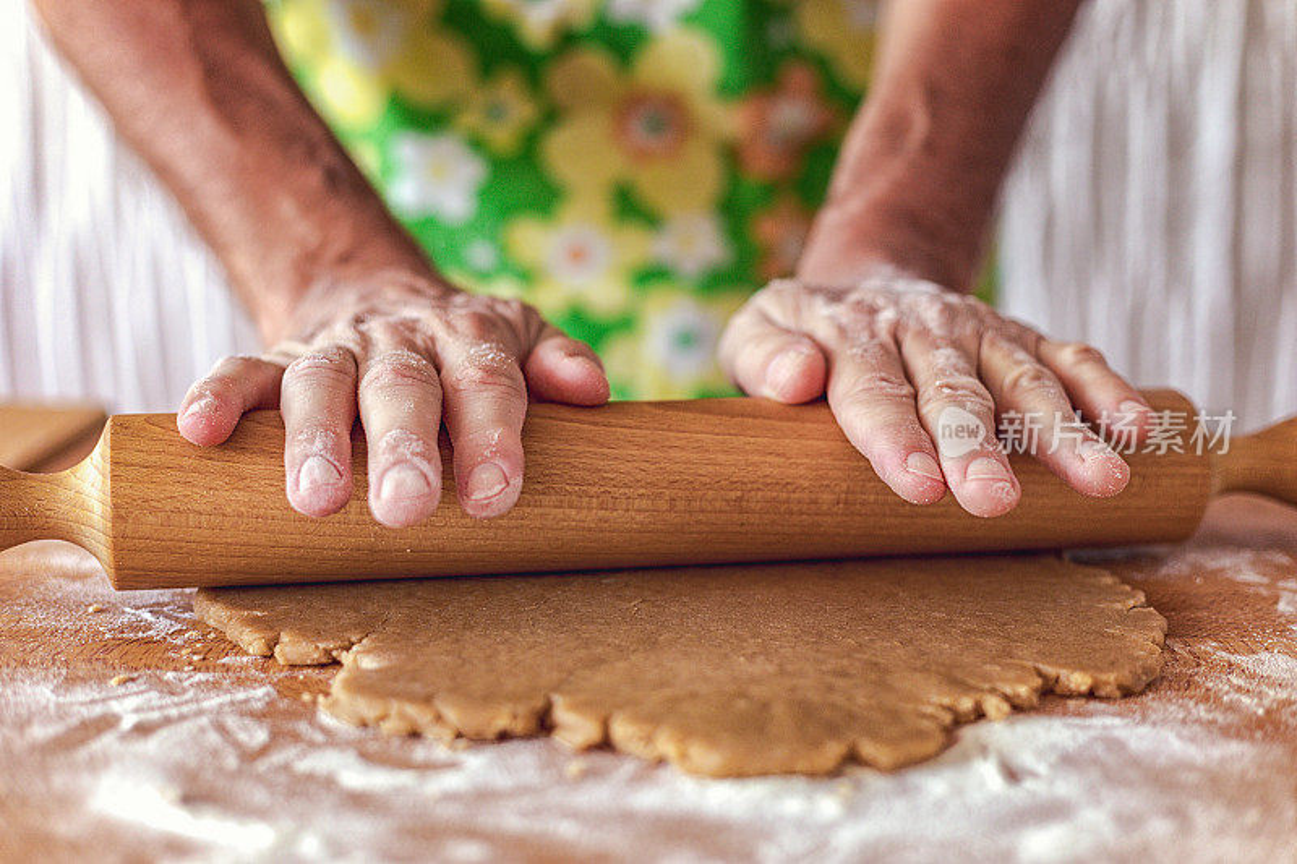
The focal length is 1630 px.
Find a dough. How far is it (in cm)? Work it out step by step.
Position in the image: (714, 654)
Edges: (208, 621), (1155, 654)
Apparent size = sqrt((1155 - 208)^2 + (654 - 621)^2) = 948 px
Physical size: about 24.0 cm
Depth = focal length * physical size / apparent size = 1630 * 24.0 / 948 = 41.3 cm
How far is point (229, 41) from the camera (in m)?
0.595
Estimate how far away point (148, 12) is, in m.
0.585
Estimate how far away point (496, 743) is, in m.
0.378
